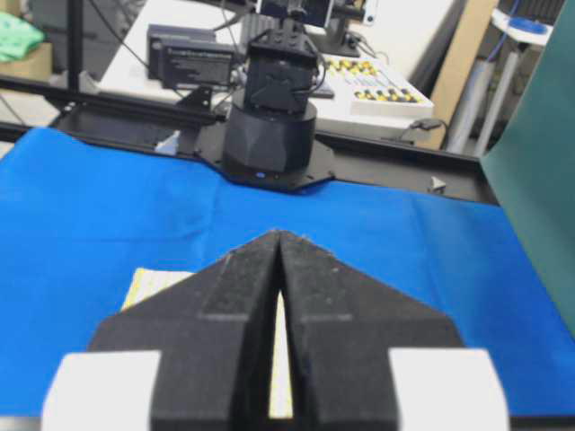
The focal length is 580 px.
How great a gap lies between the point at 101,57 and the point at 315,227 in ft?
7.62

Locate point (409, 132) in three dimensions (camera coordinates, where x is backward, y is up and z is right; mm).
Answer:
(-1047, 164, 224)

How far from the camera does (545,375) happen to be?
0.53 metres

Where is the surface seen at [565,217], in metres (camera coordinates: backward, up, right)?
(-0.575, 0.006, 0.278)

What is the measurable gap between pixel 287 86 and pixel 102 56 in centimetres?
228.7

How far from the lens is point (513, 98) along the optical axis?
2.81 metres

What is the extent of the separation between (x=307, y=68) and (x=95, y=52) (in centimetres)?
231.8

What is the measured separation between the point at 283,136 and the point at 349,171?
0.632 feet

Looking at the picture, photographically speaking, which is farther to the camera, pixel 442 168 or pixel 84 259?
pixel 442 168

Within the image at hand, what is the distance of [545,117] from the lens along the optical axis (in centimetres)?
61.5

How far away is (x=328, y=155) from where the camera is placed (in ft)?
2.62

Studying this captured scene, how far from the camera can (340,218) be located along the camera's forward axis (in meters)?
0.70

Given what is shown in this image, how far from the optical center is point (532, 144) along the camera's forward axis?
2.110 ft

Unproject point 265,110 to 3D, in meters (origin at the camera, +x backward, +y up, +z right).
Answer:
(-0.683, 0.132, -0.022)

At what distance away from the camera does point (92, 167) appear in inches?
27.33

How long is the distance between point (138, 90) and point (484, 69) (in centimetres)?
199.1

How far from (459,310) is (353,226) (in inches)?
6.37

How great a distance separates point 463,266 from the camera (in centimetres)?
66.2

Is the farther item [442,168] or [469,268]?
[442,168]

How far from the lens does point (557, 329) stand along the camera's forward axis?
59.0 cm

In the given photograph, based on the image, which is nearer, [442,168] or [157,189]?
[157,189]
